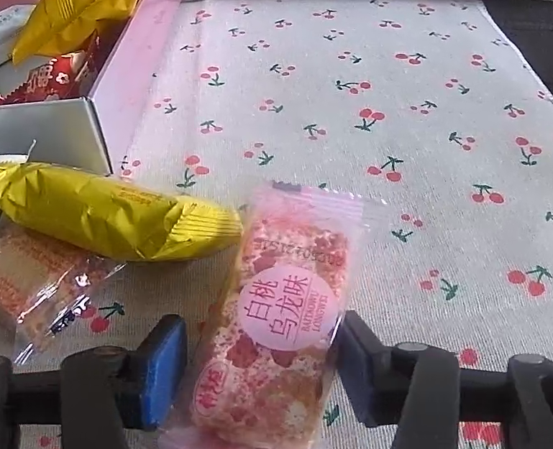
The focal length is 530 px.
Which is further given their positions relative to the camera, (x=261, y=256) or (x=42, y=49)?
(x=42, y=49)

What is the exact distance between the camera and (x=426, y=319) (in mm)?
170

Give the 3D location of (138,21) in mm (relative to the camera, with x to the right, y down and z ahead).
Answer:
(-67, -98, 240)

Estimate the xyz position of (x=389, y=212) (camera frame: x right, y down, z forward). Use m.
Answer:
(0.044, -0.005, 0.206)

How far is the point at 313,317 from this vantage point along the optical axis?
0.420 ft

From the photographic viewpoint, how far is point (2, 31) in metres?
0.288

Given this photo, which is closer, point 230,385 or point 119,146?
point 230,385

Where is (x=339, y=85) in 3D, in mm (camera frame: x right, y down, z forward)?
(33, -72, 269)

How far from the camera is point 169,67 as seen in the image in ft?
0.952

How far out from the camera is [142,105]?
0.849 feet

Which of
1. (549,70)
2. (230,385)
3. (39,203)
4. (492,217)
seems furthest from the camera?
(549,70)

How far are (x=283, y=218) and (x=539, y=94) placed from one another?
19.9 cm

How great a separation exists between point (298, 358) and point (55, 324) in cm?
8.9

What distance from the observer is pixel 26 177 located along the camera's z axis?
0.162 m

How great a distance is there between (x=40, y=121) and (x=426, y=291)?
0.158 m

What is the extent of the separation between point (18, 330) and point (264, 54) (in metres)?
0.206

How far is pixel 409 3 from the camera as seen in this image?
0.344 meters

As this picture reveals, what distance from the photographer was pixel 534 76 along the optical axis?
28.0cm

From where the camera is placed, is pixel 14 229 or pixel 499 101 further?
pixel 499 101

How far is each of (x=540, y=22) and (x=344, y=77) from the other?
20.4cm

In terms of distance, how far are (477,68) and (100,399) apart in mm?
271

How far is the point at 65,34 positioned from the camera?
0.228 m

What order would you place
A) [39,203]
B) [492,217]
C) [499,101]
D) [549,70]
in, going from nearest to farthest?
[39,203] → [492,217] → [499,101] → [549,70]
